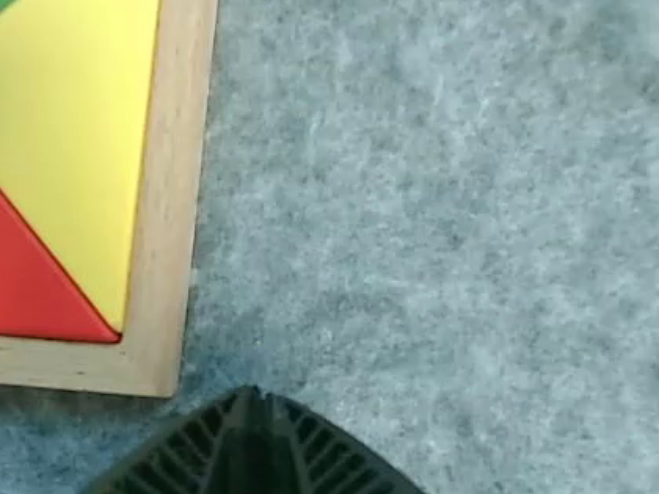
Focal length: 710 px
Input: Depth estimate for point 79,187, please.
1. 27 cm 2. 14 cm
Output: 2
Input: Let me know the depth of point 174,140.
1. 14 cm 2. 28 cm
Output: 1
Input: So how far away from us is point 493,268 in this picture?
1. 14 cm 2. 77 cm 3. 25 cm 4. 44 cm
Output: 1
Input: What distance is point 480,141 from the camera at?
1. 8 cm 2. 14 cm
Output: 2
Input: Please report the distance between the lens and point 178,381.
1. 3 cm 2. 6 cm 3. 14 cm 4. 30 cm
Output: 3
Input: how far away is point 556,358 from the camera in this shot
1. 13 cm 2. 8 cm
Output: 1
